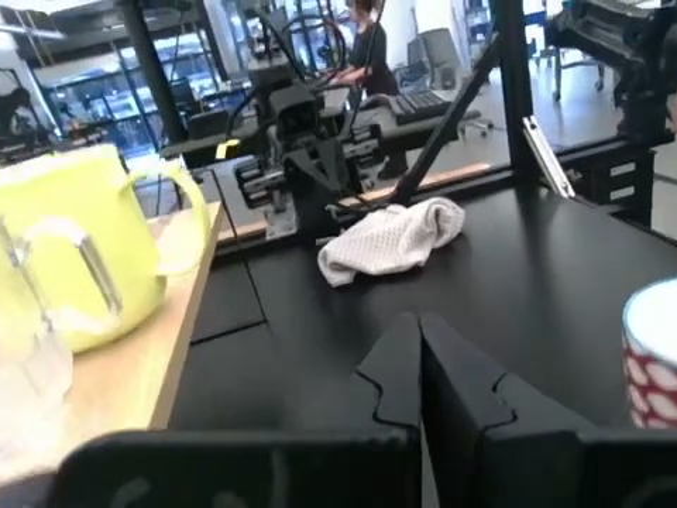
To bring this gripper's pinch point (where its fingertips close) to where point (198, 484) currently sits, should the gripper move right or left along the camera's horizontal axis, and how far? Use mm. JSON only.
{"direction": "left", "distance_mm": 30}

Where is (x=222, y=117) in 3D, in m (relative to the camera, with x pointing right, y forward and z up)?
(-0.285, 1.155, 0.336)

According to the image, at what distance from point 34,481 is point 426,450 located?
24.9 cm

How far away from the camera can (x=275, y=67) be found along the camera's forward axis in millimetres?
558

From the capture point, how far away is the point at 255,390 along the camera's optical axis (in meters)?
0.421

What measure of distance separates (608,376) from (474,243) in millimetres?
277

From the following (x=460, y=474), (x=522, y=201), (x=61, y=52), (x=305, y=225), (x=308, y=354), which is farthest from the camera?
(x=61, y=52)

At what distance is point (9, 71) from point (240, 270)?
511.0 cm

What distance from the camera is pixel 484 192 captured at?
2.413 feet

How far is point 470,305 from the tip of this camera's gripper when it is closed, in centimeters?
36.5

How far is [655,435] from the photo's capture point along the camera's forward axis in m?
0.033

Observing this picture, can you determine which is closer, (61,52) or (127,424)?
(127,424)

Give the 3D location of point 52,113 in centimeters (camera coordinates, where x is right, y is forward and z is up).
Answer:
(-279.4, 469.5, 137.8)

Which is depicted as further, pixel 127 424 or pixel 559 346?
pixel 559 346

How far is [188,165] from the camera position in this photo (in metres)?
1.178

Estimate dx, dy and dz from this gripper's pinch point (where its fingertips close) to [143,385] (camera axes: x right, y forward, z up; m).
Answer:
(-0.101, 0.089, -0.035)

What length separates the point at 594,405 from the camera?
0.302 meters

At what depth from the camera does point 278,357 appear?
459 mm

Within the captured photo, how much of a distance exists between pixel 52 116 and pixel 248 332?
5191 millimetres

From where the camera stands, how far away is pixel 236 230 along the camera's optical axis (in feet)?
2.683

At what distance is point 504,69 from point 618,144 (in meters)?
0.252

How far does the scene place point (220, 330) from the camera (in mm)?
537

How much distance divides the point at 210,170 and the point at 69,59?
4485 mm

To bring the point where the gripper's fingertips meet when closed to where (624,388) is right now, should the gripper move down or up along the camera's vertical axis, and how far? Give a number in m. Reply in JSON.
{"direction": "down", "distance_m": 0.076}

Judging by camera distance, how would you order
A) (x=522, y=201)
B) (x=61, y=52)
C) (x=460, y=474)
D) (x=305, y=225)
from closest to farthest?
(x=460, y=474)
(x=522, y=201)
(x=305, y=225)
(x=61, y=52)

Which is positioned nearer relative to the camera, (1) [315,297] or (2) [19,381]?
(2) [19,381]

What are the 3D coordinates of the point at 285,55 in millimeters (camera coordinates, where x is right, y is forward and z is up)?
(-65, 574, 246)
